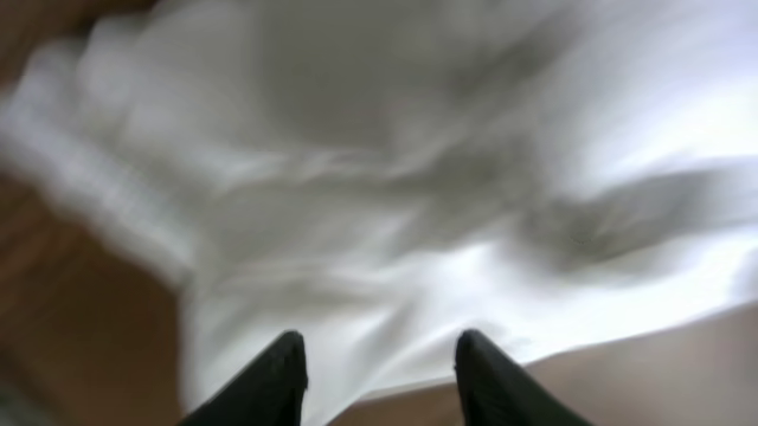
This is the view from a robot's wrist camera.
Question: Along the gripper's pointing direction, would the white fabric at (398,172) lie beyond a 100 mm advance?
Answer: No.

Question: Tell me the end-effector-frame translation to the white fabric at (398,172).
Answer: 7 mm to the right / 20 mm up / 73 mm forward.

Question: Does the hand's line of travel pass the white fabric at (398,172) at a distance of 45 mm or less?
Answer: Yes.

